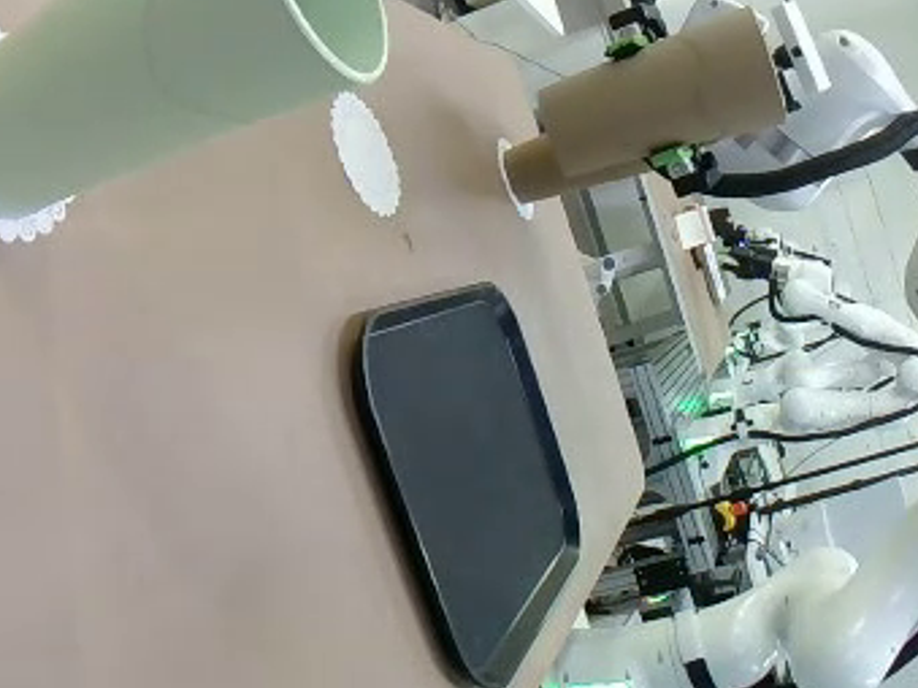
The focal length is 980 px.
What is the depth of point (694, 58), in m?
0.64
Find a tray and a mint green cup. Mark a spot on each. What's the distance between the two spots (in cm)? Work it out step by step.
Tray: pixel (464, 478), depth ≈ 75.0 cm
Mint green cup: pixel (174, 36), depth ≈ 26.5 cm
Offset in the image plane ≈ 16.3 cm
Depth offset = 75.0 − 26.5 = 48.5 cm
Distance = √(offset in the image plane² + depth offset²) = √(16.3² + 48.5²) = 51.2 cm
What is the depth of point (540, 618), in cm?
81.4
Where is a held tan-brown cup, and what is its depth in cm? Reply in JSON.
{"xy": [645, 112], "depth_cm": 66.2}
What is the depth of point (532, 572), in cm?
84.1
